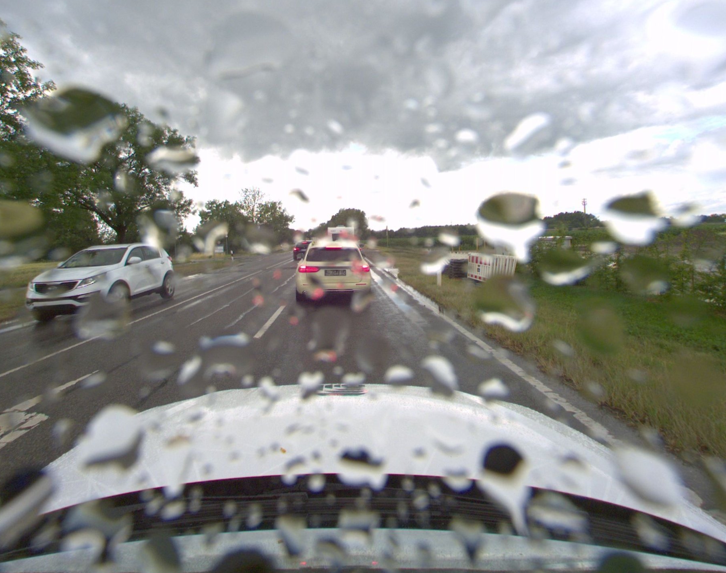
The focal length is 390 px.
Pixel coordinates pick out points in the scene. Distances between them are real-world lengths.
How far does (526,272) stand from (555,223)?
10.8 feet

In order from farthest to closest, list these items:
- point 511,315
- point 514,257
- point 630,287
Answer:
1. point 514,257
2. point 630,287
3. point 511,315

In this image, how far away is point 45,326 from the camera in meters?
7.72

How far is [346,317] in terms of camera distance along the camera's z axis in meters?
8.73

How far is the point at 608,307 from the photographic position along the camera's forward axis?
9784mm

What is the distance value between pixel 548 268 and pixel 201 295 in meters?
11.7

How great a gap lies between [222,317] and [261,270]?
13.1 metres

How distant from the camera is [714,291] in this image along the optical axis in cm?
853

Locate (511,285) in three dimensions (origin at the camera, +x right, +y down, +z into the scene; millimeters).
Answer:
(5083, -100, 14224)

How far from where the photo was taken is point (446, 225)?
1162 cm

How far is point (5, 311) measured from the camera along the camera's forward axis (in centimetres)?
1025

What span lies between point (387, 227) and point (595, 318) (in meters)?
35.6

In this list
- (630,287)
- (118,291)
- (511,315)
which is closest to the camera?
(511,315)

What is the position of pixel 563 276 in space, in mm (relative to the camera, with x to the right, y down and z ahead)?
(6511, -392, 13610)

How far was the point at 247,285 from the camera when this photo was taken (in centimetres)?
1319

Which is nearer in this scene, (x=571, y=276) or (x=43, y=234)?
(x=571, y=276)

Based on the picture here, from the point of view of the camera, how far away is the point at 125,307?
28.7ft

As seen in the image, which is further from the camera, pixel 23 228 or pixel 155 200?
pixel 23 228

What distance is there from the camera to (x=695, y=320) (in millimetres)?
8155

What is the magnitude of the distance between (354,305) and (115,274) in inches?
216

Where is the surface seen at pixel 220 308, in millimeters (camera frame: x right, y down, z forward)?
(-3303, 483, 8821)

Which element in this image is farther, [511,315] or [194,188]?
[194,188]

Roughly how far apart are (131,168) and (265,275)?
19.5 meters
